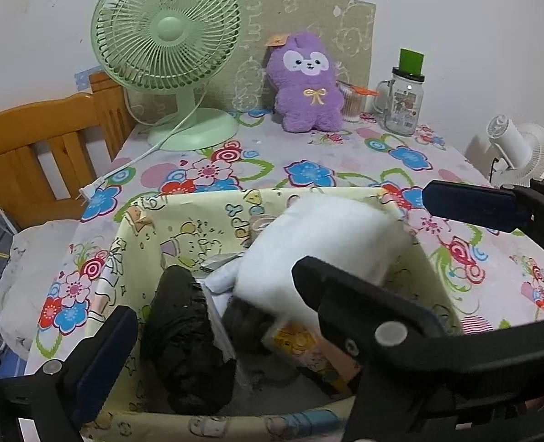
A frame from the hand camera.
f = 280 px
Operator: In the actual world, the green desk fan @ (168, 35) is how far from the point at (29, 213) (centimeters)? Roughly is fine. Return JSON.
Robot: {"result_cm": 70}
Operator: Determine whether the point at (444, 349) is located at a distance greater than 12 cm from the camera. Return JSON.
Robot: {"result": false}
Operator: Quick one: how much further out is the green lid @ (411, 62) than the point at (61, 285) (centimeters)? Roughly is fine. Return JSON.
Robot: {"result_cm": 22}
Operator: Check: the purple plush toy nearer than 90 cm to camera? Return JSON.
Robot: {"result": true}
Operator: Could you figure out which of the point at (325, 194) and the point at (345, 124) is farther away? Return JSON.
Robot: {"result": "point at (345, 124)"}
